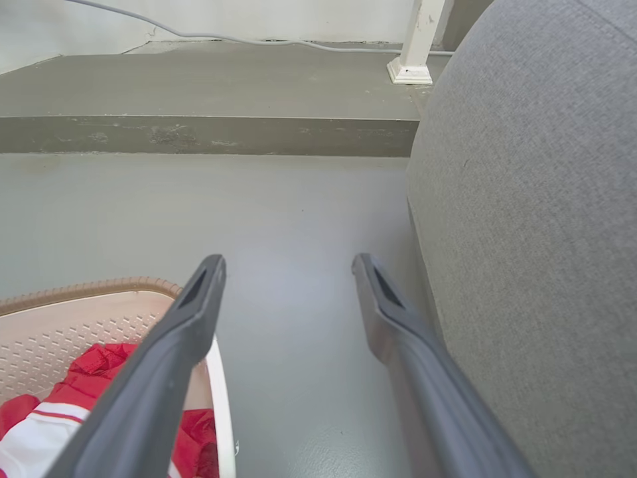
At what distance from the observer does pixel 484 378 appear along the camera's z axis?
22.1cm

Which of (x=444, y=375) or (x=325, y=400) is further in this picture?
(x=325, y=400)

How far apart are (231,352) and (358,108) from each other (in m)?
0.435

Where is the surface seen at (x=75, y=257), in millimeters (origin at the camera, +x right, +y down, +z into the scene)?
(-343, 26, 419)

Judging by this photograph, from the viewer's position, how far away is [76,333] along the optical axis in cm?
25.9

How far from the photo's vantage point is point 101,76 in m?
0.591

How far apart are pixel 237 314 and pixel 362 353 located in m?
0.152

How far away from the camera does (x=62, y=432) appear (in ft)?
0.781

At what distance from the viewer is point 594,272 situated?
152 millimetres

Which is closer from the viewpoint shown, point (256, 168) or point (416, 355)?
point (416, 355)

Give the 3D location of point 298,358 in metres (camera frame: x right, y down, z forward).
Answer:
(-0.023, 0.133, 0.364)

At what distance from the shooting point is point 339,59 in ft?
2.217

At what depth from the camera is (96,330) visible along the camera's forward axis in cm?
26.4

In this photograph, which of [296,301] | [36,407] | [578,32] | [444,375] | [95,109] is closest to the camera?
[444,375]

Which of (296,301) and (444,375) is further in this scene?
(296,301)

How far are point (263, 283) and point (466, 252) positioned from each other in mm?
249

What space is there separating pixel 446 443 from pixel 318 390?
12.42 inches

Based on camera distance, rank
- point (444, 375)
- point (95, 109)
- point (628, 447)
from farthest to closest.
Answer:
point (95, 109), point (628, 447), point (444, 375)

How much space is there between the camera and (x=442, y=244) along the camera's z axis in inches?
11.28

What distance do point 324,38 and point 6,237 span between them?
0.757 m

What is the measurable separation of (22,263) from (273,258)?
1.175 ft

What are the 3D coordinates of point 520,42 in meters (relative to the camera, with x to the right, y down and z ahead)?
(0.132, -0.129, 0.225)

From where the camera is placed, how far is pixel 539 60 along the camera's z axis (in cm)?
20.7
